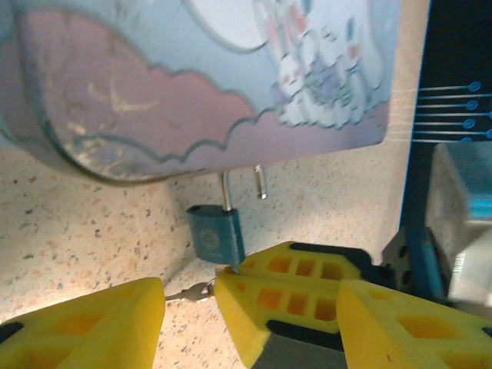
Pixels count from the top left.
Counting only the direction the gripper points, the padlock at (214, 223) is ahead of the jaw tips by four centimetres.
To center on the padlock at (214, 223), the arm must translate left.
